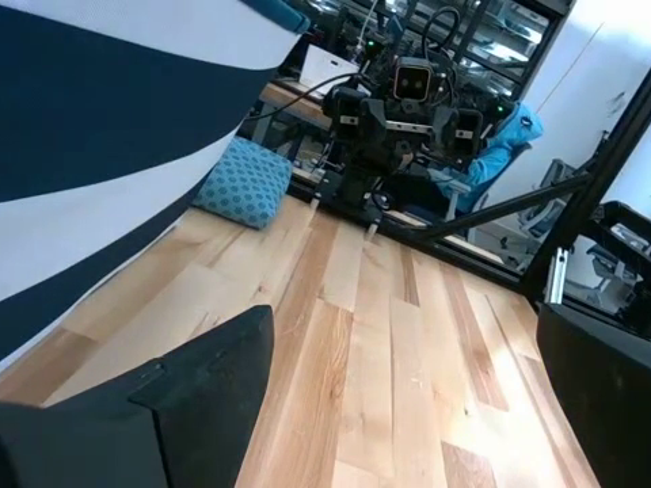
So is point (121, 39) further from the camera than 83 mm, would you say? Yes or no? Yes
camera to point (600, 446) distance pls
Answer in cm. About 8 cm
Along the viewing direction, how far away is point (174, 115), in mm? About 214 mm
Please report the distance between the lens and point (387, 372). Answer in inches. About 16 in
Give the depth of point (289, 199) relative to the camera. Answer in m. About 0.74 m
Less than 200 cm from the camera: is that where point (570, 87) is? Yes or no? No
